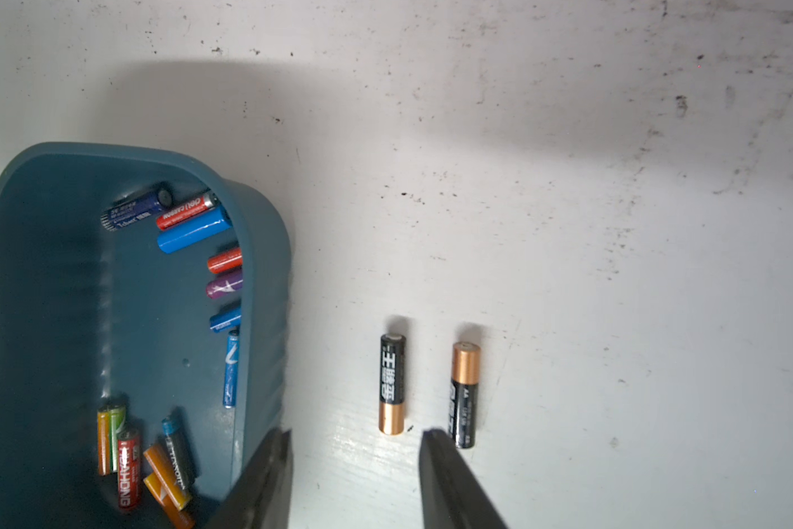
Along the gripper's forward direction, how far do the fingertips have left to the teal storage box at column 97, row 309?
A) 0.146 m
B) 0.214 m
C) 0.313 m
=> A
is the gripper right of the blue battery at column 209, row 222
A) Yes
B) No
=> A
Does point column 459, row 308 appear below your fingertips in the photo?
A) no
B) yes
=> A
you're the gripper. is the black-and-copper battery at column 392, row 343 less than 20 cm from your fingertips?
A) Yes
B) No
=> A
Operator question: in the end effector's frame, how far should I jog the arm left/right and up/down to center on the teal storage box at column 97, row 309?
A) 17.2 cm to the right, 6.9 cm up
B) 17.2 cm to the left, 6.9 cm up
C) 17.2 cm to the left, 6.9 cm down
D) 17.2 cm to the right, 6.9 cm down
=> C
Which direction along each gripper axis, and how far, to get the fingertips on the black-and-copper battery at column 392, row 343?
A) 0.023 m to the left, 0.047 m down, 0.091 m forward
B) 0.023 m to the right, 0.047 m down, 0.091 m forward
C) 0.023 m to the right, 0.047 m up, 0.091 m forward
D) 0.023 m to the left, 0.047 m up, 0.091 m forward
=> B
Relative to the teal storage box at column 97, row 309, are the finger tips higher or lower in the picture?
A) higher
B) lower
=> B
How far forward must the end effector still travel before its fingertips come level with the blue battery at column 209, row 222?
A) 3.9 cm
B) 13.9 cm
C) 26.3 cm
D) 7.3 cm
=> B
